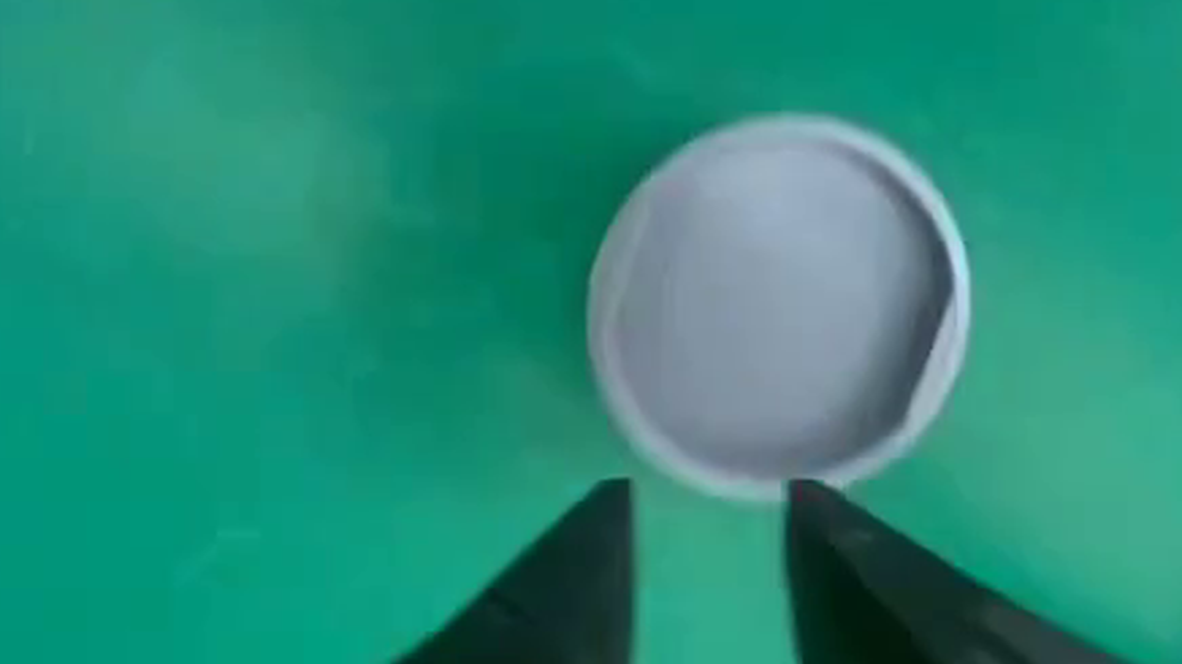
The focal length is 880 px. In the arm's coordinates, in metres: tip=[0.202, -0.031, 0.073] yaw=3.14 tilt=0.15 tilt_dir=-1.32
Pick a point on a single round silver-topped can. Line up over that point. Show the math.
Single round silver-topped can: at (784, 342)
Where the gripper would land: (712, 411)
Error right in the image ≈ 0.012 m
Error up in the image ≈ 0.014 m
Image right, in the arm's axes = (cos(yaw), sin(yaw)) = (cos(3.14), sin(3.14)) = (-1.000, 0.002)
Image up, in the arm's axes = (-sin(yaw), cos(yaw)) = (-0.002, -1.000)
Move = error right · image right + error up · image up = 0.012 · (-1.000, 0.002) + 0.014 · (-0.002, -1.000) = (-0.012, -0.014) m
Target = tip + move = (0.202, -0.031) + (-0.012, -0.014) = (0.190, -0.045) m
Length of the move = √((-0.012)² + (-0.014)²) = 0.018 m
Already lined up (within 0.02 m)? 0.018 < 0.02, so yes
